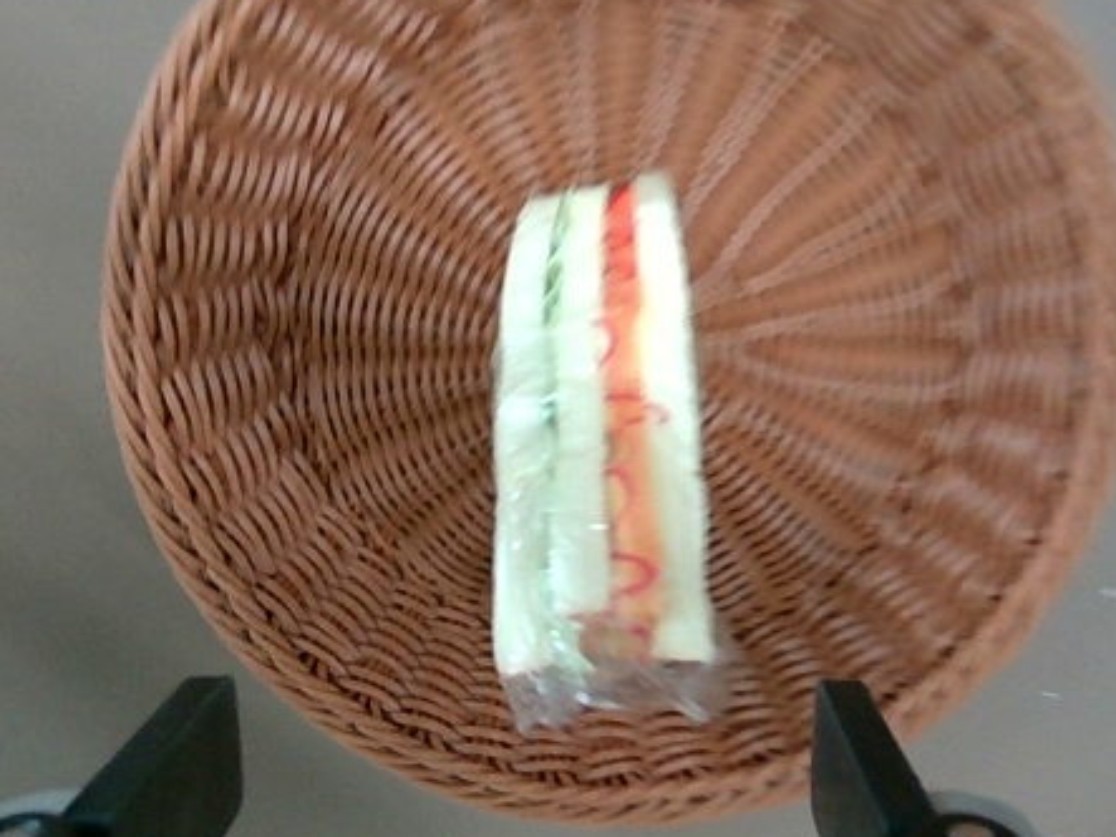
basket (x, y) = (301,142)
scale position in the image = scale not found
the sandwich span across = 50 millimeters
